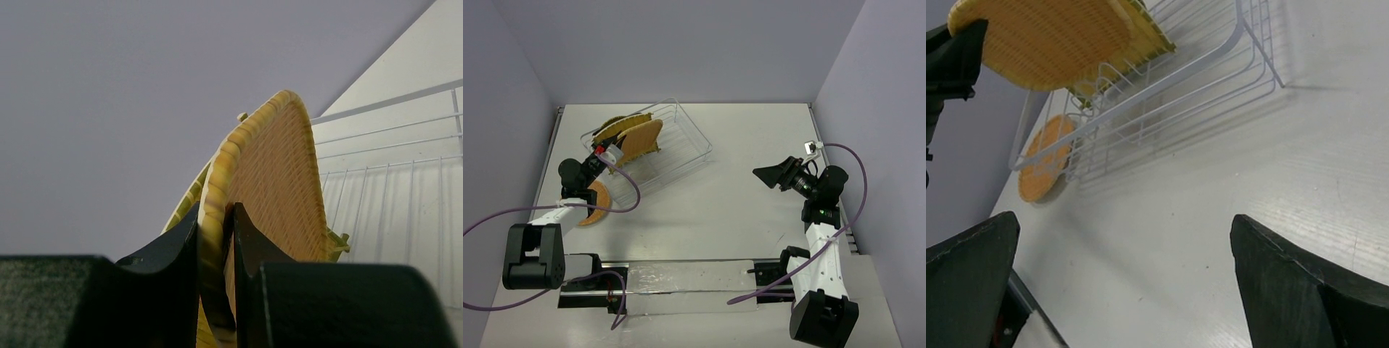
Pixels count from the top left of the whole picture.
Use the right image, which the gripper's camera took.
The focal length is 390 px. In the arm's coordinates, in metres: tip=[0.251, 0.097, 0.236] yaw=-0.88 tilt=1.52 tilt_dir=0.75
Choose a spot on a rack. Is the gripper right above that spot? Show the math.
Rack: pixel (1228, 44)
Going straight down, the gripper lands at: (1353, 327)
Gap right in the picture ≈ 0.005 m (as if seen from straight overhead; perspective puts the point's pixel left of the landing spot)
Gap up in the picture ≈ 0.206 m
Picture right, in the arm's axes = (cos(yaw), sin(yaw)) = (cos(-0.88), sin(-0.88)) = (0.637, -0.771)
Picture up, in the arm's axes = (-sin(yaw), cos(yaw)) = (0.771, 0.637)
Move = gap right × picture right + gap up × picture up = 0.005 × (0.637, -0.771) + 0.206 × (0.771, 0.637) = (0.162, 0.127) m
Goal = tip + move = (0.251, 0.097) + (0.162, 0.127) = (0.413, 0.224) m
Length of the move = √(0.162² + 0.127²) = 0.206 m
Lined up (within 0.02 m)? 0.206 ≥ 0.02, so no
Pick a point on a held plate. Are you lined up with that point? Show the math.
Held plate: pixel (1054, 19)
Going straight down, the gripper lands at: (1353, 327)
Gap right in the picture ≈ -0.173 m
Gap up in the picture ≈ 0.354 m
Picture right, in the arm's axes = (cos(yaw), sin(yaw)) = (cos(-0.88), sin(-0.88)) = (0.637, -0.771)
Picture up, in the arm's axes = (-sin(yaw), cos(yaw)) = (0.771, 0.637)
Move = gap right × picture right + gap up × picture up = -0.173 × (0.637, -0.771) + 0.354 × (0.771, 0.637) = (0.163, 0.359) m
Goal = tip + move = (0.251, 0.097) + (0.163, 0.359) = (0.414, 0.456) m
Length of the move = √(0.163² + 0.359²) = 0.394 m
Lined up (within 0.02 m)? 0.394 ≥ 0.02, so no
